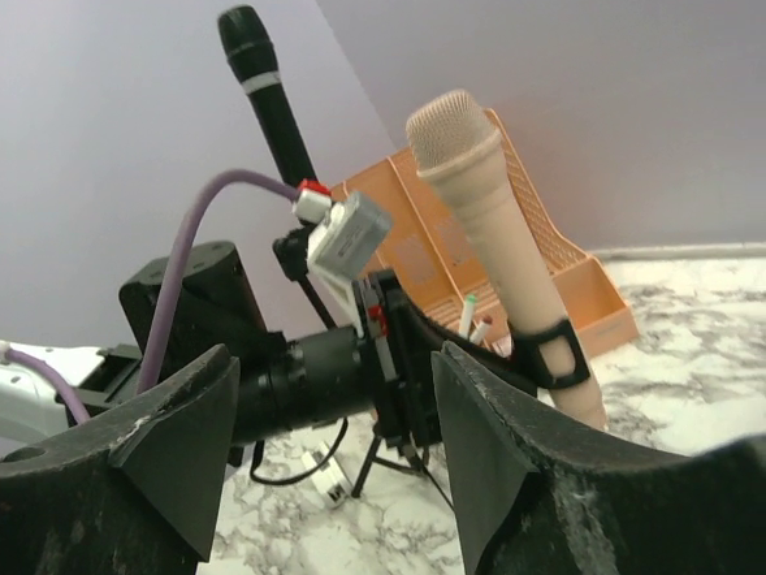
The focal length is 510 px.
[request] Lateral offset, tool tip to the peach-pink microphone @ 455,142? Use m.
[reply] Right by 0.059 meters.
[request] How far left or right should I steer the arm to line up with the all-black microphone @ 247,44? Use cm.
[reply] Left by 8.5 centimeters.
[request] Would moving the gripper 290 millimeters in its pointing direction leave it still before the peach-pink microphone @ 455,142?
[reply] No.
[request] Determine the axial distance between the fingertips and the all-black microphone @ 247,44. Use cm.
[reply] 36.8 centimeters.
